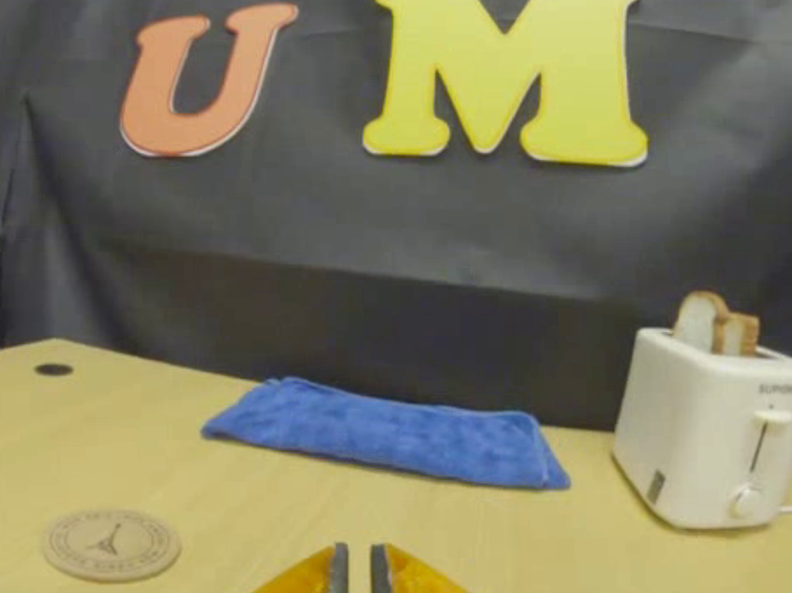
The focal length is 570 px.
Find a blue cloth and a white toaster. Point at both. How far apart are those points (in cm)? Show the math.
Blue cloth: at (385, 435), depth: about 55.4 cm
White toaster: at (711, 423), depth: about 38.0 cm
Gap across the image: about 24.8 cm
Depth gap = 55.4 - 38.0 = 17.4 cm
Straight-line distance = sqrt(gap across the image^2 + depth gap^2) = sqrt(24.8^2 + 17.4^2) = 30.3 cm
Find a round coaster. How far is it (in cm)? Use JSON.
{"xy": [110, 545], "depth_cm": 32.4}
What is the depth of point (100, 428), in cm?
54.4
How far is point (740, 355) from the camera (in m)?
0.433
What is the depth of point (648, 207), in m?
0.580
